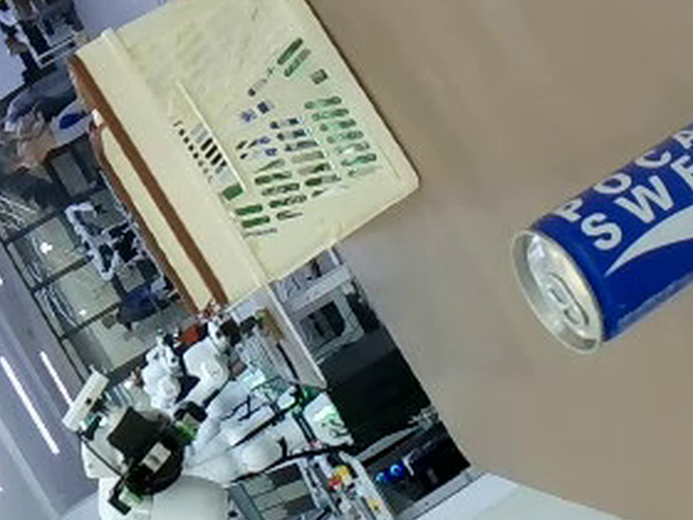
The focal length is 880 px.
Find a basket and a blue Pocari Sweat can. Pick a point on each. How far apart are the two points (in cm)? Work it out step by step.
Basket: pixel (248, 149), depth ≈ 72.7 cm
Blue Pocari Sweat can: pixel (659, 219), depth ≈ 29.6 cm
Gap across the image ≈ 19.4 cm
Depth gap = 72.7 - 29.6 = 43.1 cm
Straight-line distance = sqrt(gap across the image^2 + depth gap^2) = sqrt(19.4^2 + 43.1^2) = 47.3 cm
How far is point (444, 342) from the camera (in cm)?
94.3
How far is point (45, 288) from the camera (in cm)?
593.0
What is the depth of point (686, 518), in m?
0.601
